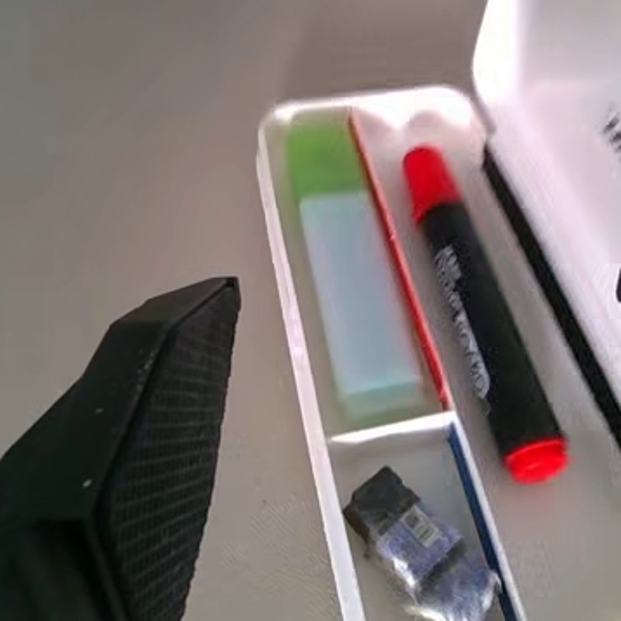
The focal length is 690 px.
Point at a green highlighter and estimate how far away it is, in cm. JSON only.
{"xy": [377, 375], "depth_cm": 20.8}
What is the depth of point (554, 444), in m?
0.187
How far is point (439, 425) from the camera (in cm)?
19.2
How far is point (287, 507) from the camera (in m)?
0.188
